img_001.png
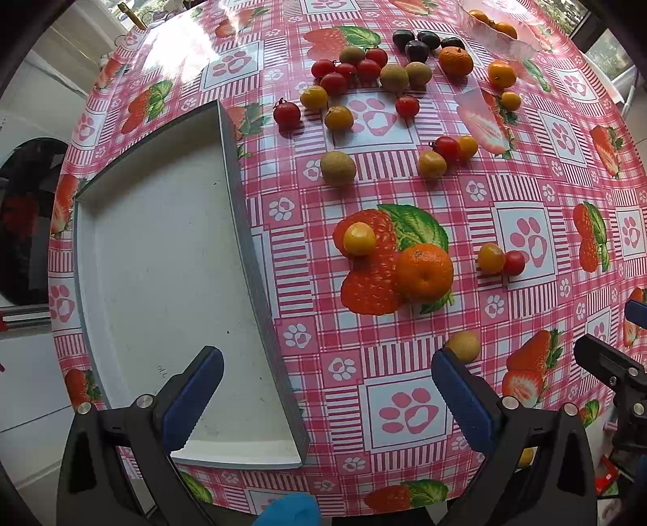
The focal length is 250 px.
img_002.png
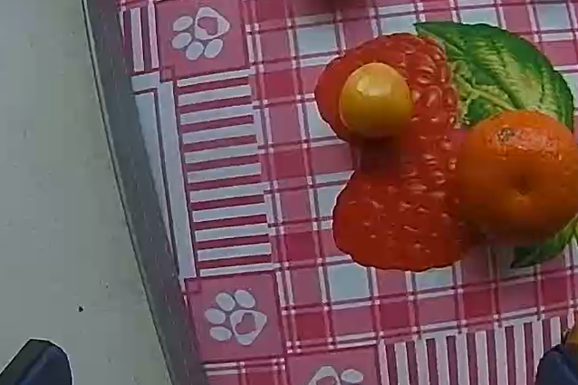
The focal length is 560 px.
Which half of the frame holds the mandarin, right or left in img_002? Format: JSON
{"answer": "right"}
